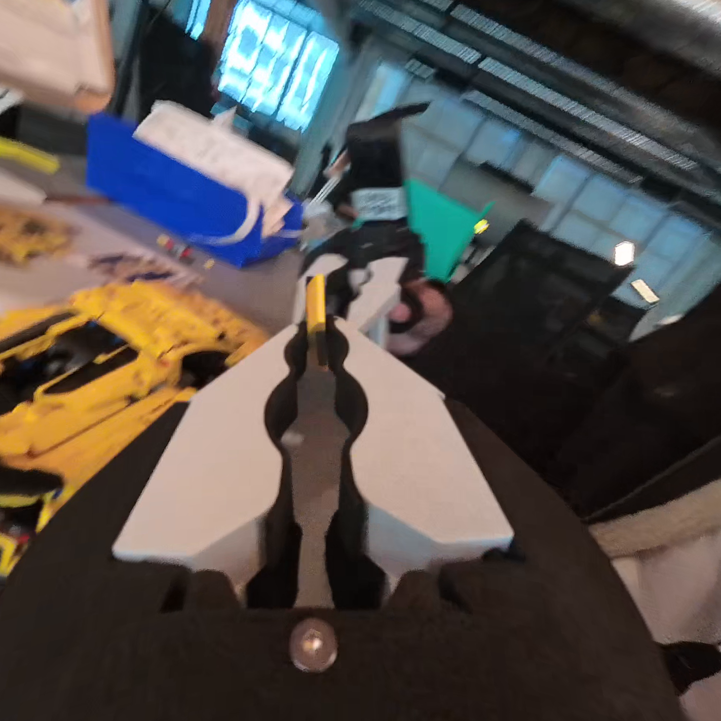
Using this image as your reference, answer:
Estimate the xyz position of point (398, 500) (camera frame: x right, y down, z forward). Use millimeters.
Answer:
(6, 25, 73)

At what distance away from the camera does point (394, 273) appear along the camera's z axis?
295 millimetres

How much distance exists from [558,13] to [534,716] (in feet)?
19.276

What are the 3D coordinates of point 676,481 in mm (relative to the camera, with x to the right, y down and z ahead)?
(207, 81, 297)

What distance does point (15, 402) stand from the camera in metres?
0.153

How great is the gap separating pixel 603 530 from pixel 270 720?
349 mm

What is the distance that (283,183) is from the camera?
684mm

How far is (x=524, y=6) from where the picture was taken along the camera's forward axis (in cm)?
437.8

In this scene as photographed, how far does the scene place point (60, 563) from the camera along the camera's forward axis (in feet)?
0.189

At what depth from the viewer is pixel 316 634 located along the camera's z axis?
2.03 inches

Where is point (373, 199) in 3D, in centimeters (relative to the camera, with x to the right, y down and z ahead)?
(0.6, -13.4, 34.2)

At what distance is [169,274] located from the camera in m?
0.451

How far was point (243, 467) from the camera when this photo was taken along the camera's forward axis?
3.00 inches

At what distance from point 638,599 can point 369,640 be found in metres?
0.328

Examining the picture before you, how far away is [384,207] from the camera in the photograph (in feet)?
1.135
